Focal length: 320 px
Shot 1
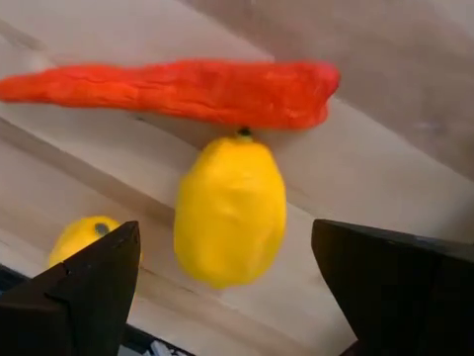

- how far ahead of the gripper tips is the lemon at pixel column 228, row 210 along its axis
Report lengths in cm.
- 1.6 centimeters
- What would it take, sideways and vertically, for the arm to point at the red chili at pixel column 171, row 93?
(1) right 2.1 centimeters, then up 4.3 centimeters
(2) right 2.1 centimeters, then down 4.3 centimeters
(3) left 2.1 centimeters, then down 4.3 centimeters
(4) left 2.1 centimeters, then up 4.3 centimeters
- (4)
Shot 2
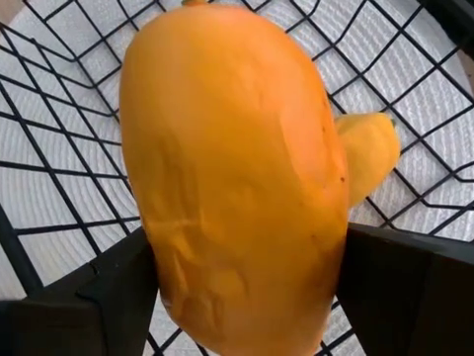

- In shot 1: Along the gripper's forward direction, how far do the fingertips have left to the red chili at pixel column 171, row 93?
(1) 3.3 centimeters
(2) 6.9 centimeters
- (1)
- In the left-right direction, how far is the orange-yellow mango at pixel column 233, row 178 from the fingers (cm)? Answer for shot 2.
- left 0.5 centimeters
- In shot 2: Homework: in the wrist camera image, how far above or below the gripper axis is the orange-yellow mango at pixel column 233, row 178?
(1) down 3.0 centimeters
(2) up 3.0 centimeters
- (2)
